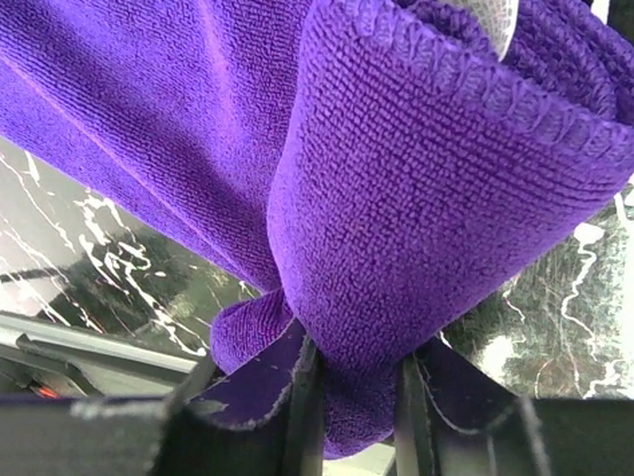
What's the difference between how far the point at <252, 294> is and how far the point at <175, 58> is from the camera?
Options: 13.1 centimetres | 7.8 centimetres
7.8 centimetres
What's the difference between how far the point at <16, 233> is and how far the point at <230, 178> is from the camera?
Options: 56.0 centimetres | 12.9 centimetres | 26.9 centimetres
12.9 centimetres
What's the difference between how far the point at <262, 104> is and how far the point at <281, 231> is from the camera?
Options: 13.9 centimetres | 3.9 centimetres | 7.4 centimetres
3.9 centimetres
